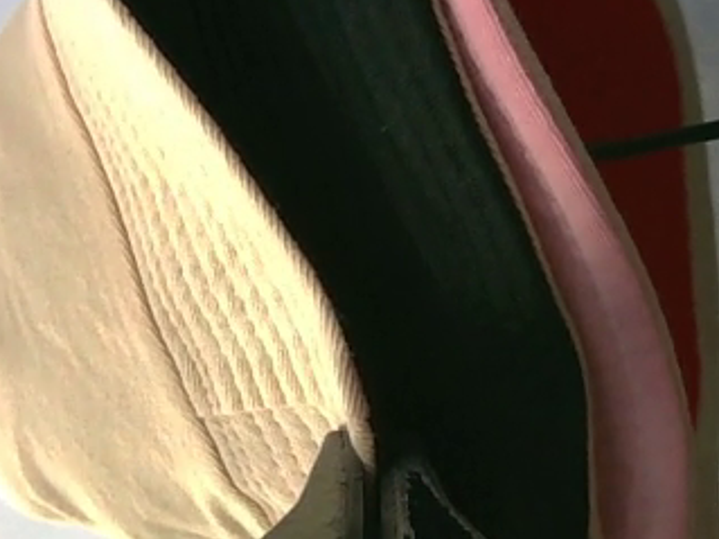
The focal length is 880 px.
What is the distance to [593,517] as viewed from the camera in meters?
0.138

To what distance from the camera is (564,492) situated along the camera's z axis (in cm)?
13.9

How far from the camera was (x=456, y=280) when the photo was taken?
0.143 m

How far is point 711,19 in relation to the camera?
1.294 ft

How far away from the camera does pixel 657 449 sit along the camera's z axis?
132mm

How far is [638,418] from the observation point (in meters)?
0.132

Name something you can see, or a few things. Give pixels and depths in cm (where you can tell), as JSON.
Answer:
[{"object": "black cap", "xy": [413, 204]}, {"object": "pink brim", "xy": [629, 380], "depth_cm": 13.1}]
